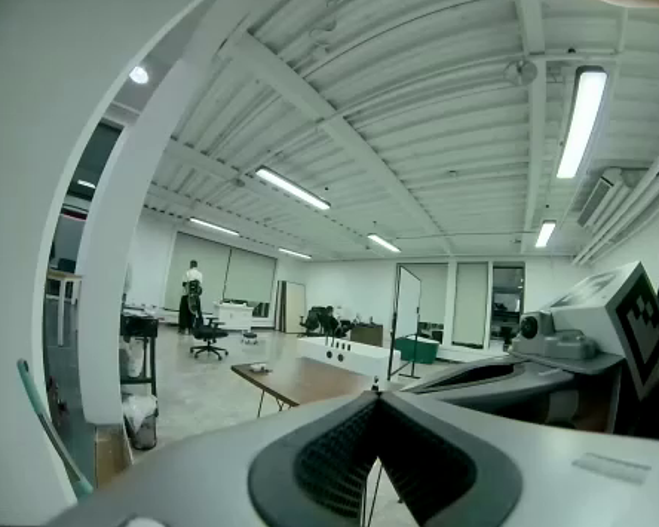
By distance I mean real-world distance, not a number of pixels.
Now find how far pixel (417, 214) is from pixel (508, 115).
204.4 centimetres

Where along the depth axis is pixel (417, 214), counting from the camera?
333.4 centimetres

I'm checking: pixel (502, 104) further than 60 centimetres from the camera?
Yes

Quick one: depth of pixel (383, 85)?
154.9 centimetres

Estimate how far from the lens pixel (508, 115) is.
136.5 centimetres

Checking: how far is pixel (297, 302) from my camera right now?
592.2 centimetres

